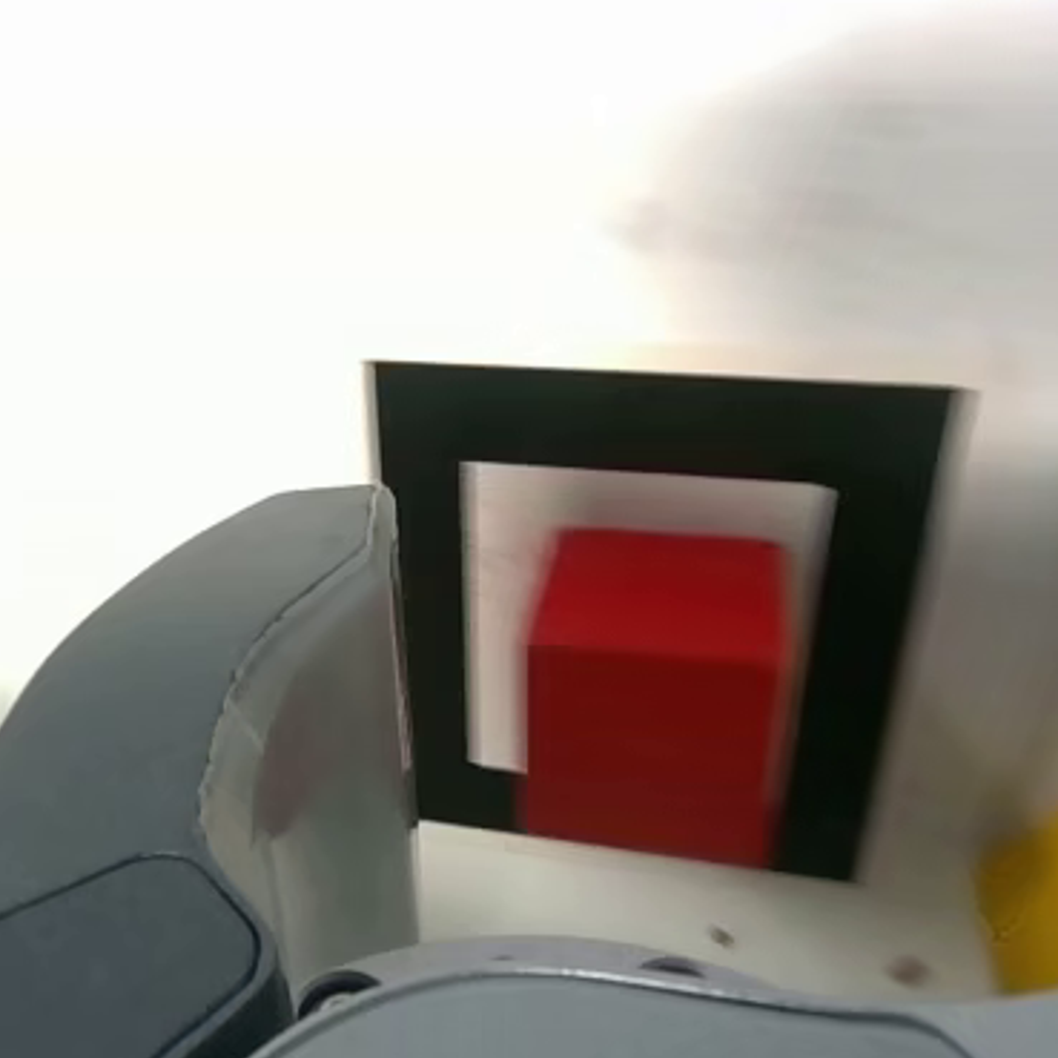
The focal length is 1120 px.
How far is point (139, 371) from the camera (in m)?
0.211
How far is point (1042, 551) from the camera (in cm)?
18.1
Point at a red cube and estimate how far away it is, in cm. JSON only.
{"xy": [660, 643], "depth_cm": 16.9}
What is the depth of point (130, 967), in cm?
6.8
